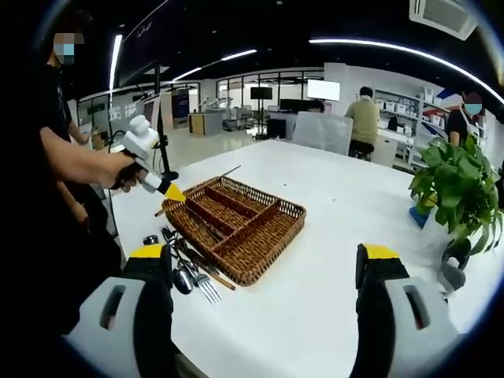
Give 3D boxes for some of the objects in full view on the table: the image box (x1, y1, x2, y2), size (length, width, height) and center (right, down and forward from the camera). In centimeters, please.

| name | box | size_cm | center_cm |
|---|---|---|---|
| brown wicker basket | [163, 176, 306, 286] | [37.4, 26.8, 4.9] | [-6.7, 7.1, 45.1] |

